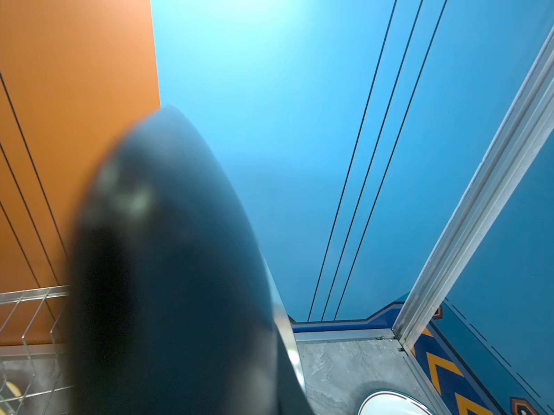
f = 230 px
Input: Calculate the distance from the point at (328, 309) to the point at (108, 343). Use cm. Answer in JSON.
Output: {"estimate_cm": 61.2}
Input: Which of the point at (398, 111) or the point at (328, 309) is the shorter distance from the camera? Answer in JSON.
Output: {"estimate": "point at (398, 111)"}
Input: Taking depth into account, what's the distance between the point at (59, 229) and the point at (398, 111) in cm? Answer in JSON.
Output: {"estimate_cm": 62.1}
